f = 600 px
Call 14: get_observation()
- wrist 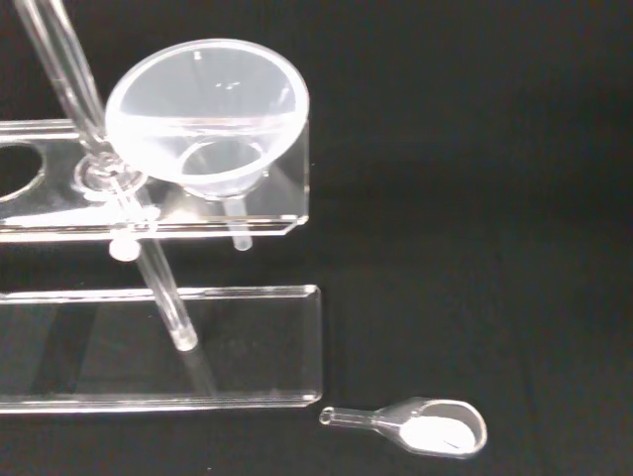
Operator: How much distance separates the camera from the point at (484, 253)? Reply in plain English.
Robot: It's about 49.7 centimeters away.
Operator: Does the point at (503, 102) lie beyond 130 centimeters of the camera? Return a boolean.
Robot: false
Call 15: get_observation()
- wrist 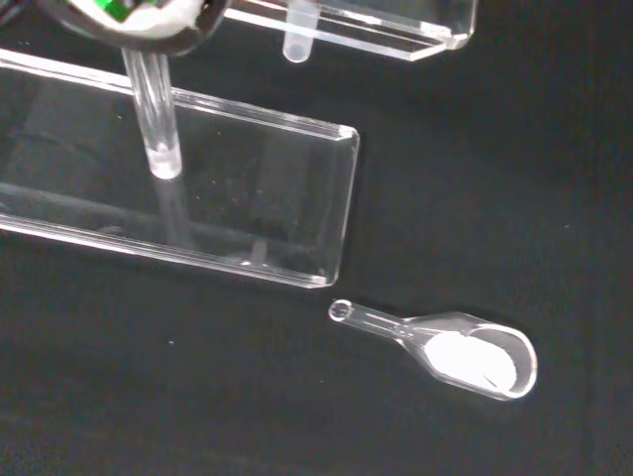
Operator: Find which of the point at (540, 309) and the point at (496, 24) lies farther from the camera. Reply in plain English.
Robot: The more distant is the point at (496, 24).
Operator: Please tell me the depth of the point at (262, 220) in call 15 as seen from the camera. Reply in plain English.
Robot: 32.3 centimeters.
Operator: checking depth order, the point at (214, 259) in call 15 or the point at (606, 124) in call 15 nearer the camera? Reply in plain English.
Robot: The point at (214, 259) in call 15, it seems.
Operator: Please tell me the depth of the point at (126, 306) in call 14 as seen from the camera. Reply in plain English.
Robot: Maybe 47.4 centimeters.
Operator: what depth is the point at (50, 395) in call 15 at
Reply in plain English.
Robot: 27.8 centimeters, roughly.
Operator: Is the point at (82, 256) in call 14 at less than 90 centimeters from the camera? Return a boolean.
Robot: true
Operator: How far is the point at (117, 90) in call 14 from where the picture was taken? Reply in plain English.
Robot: Somewhere near 27.8 centimeters.
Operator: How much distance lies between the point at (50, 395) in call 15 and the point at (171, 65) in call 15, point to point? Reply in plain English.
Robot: Looks like 18.8 centimeters.
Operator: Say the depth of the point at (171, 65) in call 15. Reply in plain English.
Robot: Close to 34.9 centimeters.
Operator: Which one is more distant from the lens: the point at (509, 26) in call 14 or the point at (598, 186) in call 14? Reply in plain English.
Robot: Farther: the point at (509, 26) in call 14
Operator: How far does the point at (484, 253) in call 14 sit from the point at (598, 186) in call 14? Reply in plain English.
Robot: That's roughly 13.2 centimeters.
